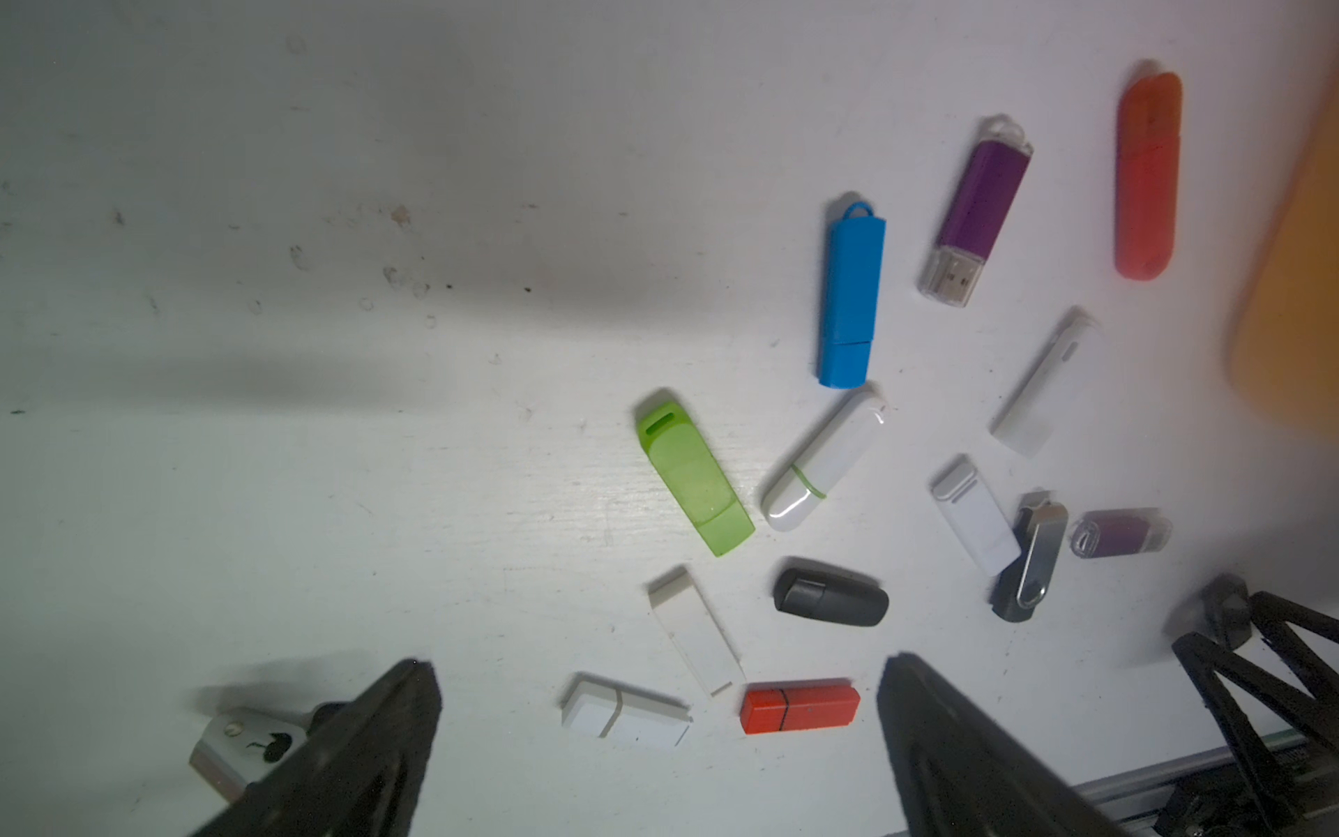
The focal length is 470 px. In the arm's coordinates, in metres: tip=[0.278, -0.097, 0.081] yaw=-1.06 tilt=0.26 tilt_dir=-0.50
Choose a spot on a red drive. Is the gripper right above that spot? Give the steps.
Red drive: pixel (806, 707)
Where the gripper would land: (618, 497)
Gap right in the image ≈ 0.079 m
Gap up in the image ≈ -0.106 m
Image right, in the arm's axes = (cos(yaw), sin(yaw)) = (cos(-1.06), sin(-1.06)) = (0.489, -0.872)
Image up, in the arm's axes = (-sin(yaw), cos(yaw)) = (0.872, 0.489)
Move = gap right × image right + gap up × image up = 0.079 × (0.489, -0.872) + (-0.106) × (0.872, 0.489) = (-0.054, -0.121) m
Goal = tip + move = (0.278, -0.097) + (-0.054, -0.121) = (0.224, -0.218) m
Distance to move = √((-0.054)² + (-0.121)²) = 0.133 m
Lined up (within 0.02 m)? 0.133 ≥ 0.02, so no
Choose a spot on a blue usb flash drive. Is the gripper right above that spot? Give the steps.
Blue usb flash drive: pixel (858, 234)
Where the gripper would land: (618, 497)
Gap right in the image ≈ 0.075 m
Gap up in the image ≈ 0.081 m
Image right, in the arm's axes = (cos(yaw), sin(yaw)) = (cos(-1.06), sin(-1.06)) = (0.489, -0.872)
Image up, in the arm's axes = (-sin(yaw), cos(yaw)) = (0.872, 0.489)
Move = gap right × image right + gap up × image up = 0.075 × (0.489, -0.872) + 0.081 × (0.872, 0.489) = (0.107, -0.026) m
Goal = tip + move = (0.278, -0.097) + (0.107, -0.026) = (0.385, -0.123) m
Distance to move = √(0.107² + (-0.026)²) = 0.110 m
Lined up (within 0.02 m)? 0.110 ≥ 0.02, so no
